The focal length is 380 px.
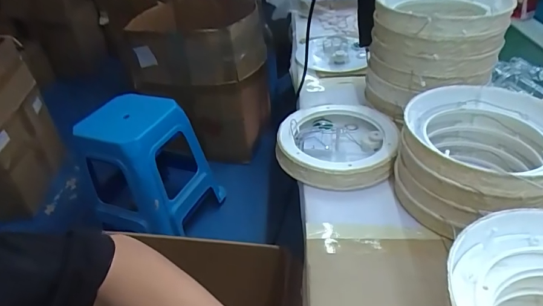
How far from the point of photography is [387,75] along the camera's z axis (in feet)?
2.256

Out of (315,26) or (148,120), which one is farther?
(148,120)

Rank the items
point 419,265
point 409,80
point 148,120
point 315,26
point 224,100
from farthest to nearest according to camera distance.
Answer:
point 224,100, point 148,120, point 315,26, point 409,80, point 419,265

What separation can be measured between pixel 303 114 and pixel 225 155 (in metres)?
1.328

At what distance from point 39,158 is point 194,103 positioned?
0.857 meters

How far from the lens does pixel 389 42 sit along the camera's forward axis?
650 mm

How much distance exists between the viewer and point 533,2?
1.109 m

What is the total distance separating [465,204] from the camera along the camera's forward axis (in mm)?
476

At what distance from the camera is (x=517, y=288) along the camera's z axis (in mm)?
390

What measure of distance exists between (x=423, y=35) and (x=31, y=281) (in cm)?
58.0

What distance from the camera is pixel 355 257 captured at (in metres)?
0.508

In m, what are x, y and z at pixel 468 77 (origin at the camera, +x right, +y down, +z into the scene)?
(0.312, -0.120, 0.608)

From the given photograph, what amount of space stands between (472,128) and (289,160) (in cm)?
29.2

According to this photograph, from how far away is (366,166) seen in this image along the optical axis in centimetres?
60.3

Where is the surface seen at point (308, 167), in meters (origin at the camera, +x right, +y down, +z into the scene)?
(0.058, 0.023, 0.615)

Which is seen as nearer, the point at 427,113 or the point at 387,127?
the point at 427,113

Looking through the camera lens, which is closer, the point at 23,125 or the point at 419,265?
the point at 419,265

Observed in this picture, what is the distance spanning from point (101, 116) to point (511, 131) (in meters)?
1.295

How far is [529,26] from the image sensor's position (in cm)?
114.8

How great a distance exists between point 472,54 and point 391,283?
0.367 m

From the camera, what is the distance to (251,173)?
2.014m

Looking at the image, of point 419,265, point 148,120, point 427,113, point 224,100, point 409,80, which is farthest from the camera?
point 224,100

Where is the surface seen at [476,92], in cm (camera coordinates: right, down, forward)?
(31.6, -9.4, 59.2)
